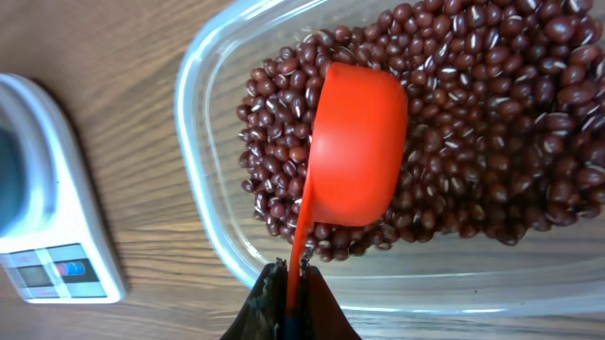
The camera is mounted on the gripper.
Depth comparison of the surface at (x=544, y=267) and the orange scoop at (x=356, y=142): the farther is the surface at (x=544, y=267).
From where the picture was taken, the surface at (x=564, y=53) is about 96 millimetres away.
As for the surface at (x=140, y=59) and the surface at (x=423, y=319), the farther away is the surface at (x=140, y=59).
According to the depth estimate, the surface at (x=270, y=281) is 76 millimetres from the camera.
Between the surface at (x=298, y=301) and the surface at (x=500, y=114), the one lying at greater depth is the surface at (x=500, y=114).
